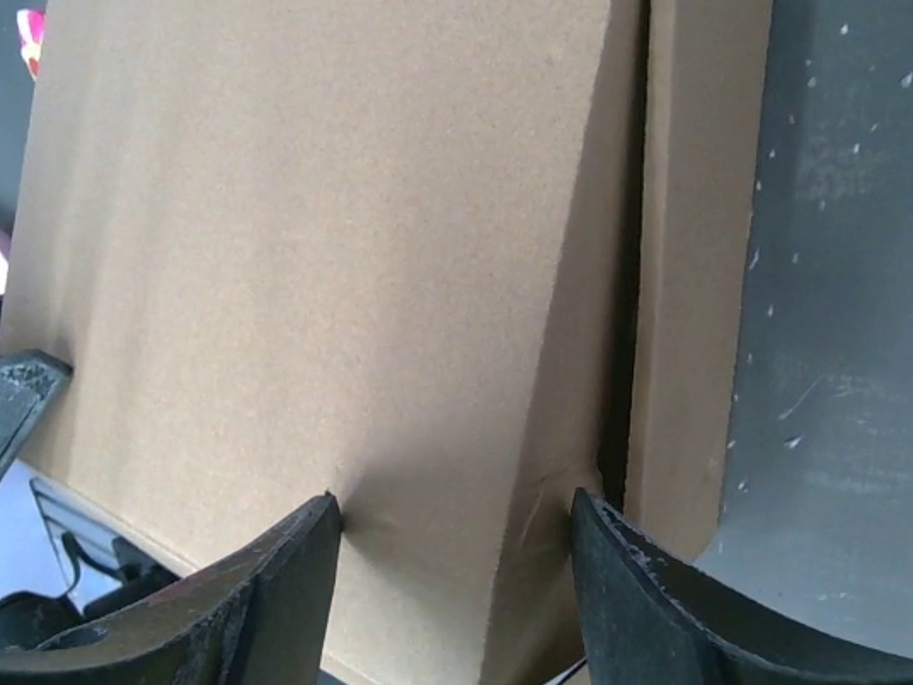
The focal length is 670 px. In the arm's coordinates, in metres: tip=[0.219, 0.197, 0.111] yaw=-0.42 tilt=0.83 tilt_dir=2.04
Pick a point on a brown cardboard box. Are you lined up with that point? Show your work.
Brown cardboard box: at (319, 237)
Spot straight below the gripper: (455, 505)
Error right in the image ≈ -0.047 m
Error up in the image ≈ 0.054 m
Image right, in the arm's axes = (cos(yaw), sin(yaw)) = (cos(-0.42), sin(-0.42)) = (0.913, -0.408)
Image up, in the arm's axes = (-sin(yaw), cos(yaw)) = (0.408, 0.913)
Move = error right * image right + error up * image up = -0.047 * (0.913, -0.408) + 0.054 * (0.408, 0.913) = (-0.021, 0.068) m
New position = tip + move = (0.219, 0.197) + (-0.021, 0.068) = (0.198, 0.265) m
Distance to move = sqrt((-0.021)^2 + 0.068^2) = 0.071 m
Lined up (within 0.02 m)? 0.071 >= 0.02, so no
